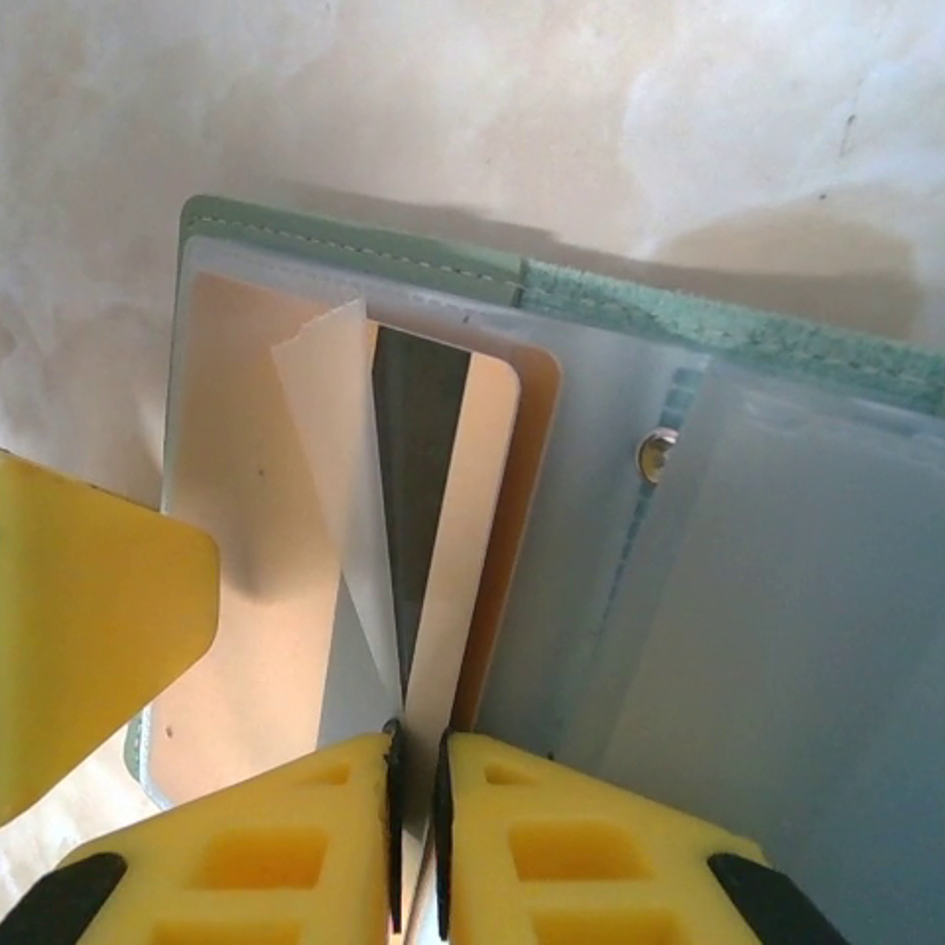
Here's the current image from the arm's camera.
in-plane offset from the gripper's centerline to the pale card located at (424,493) (meters; positive means right and down): [0.000, -0.032]
tip-to-card holder located at (377,245) offset (meters; count right and down and forward as positive): [-0.006, -0.055, 0.040]
